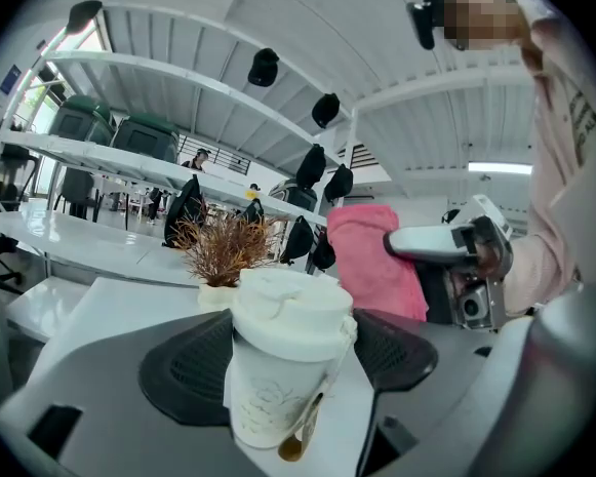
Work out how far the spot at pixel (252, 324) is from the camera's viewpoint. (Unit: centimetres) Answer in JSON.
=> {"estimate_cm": 6.6}
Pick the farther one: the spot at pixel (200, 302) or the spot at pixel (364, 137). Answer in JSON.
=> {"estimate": "spot at pixel (364, 137)"}
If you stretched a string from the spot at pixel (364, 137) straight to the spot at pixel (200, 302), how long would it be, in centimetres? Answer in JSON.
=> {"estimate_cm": 280.8}
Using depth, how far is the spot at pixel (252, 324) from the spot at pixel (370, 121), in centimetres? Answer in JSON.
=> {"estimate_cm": 287.0}
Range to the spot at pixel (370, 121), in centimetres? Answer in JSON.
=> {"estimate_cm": 194.1}
